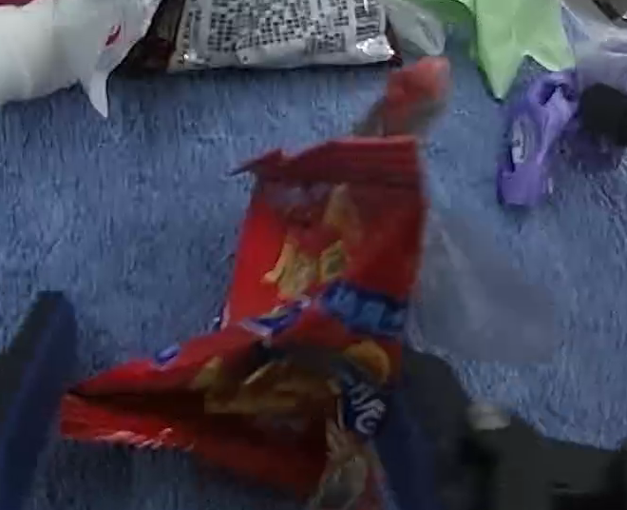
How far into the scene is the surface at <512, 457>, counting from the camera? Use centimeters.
Depth: 7.7cm.
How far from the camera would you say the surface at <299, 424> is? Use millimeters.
It's about 117mm away.
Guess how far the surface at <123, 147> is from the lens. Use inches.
Around 6.5in.
